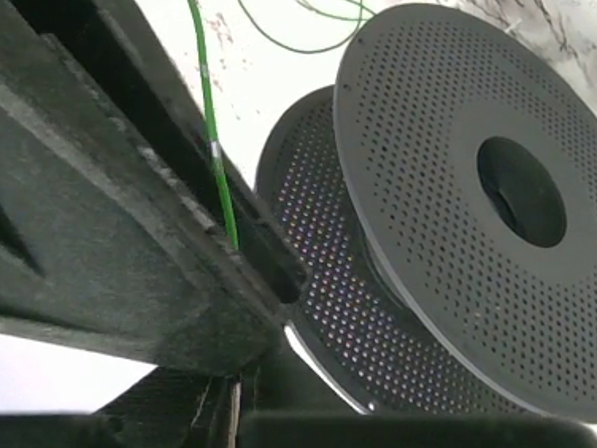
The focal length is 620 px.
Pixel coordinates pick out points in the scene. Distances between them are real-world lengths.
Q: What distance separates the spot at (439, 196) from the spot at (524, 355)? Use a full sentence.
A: From the spot at (439, 196) to the spot at (524, 355) it is 2.6 inches.
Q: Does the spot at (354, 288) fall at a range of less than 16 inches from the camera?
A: yes
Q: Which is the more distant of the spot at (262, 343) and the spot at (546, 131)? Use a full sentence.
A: From the camera's viewpoint, the farther of the spot at (262, 343) and the spot at (546, 131) is the spot at (546, 131).
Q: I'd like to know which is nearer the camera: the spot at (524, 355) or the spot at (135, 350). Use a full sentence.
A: Of the spot at (135, 350) and the spot at (524, 355), the one nearer the lens is the spot at (135, 350).
